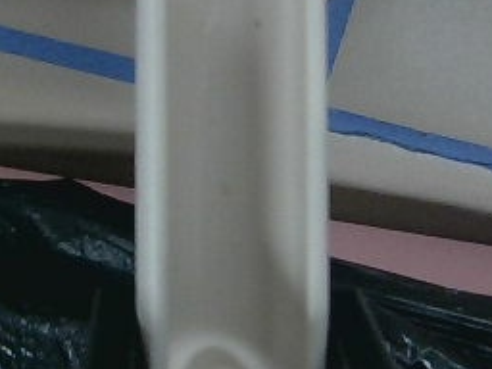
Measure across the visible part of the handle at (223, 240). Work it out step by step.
Actual size ≈ 2.8 cm
Opposite edges: (139, 240), (323, 240)
Size in pixels = 323 − 139 = 184 px
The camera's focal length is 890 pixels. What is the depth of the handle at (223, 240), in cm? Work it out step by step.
Depth = focal length × actual size / size in pixels = 890 × 2.8 / 184 = 13.5 cm
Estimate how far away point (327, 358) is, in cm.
13.4
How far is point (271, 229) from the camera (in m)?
0.138
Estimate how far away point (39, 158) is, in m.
0.339
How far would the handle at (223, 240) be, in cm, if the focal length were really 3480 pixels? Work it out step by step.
Depth = focal length × actual size / size in pixels = 3480 × 2.8 / 184 = 53.0 cm
